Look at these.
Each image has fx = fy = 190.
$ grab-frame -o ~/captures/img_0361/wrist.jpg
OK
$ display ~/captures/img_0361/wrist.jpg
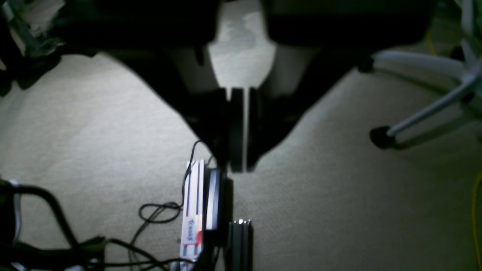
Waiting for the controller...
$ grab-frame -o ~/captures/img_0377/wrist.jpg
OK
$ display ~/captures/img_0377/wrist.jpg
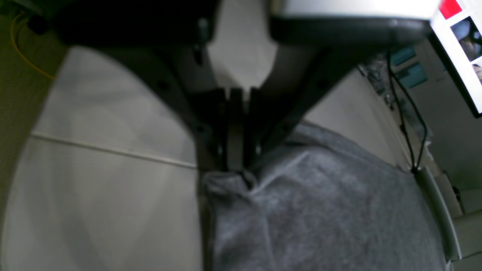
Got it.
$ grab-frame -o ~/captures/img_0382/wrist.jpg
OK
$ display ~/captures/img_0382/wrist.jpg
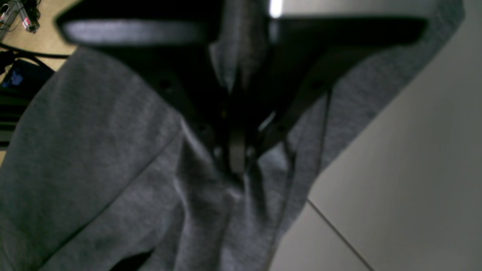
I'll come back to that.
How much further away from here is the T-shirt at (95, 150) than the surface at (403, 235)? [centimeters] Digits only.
3.8

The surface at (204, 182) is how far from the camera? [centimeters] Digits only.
12.4

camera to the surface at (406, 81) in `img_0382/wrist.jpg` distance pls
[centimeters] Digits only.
10.9

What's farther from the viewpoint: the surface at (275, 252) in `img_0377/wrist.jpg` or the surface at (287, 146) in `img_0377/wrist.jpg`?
surface at (287, 146) in `img_0377/wrist.jpg`

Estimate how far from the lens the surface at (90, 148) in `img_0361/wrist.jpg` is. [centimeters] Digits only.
79.0

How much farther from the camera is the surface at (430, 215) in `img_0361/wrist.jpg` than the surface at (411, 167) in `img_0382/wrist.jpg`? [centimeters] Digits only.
47.9

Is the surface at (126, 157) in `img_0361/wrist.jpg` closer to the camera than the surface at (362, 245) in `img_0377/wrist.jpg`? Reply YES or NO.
NO

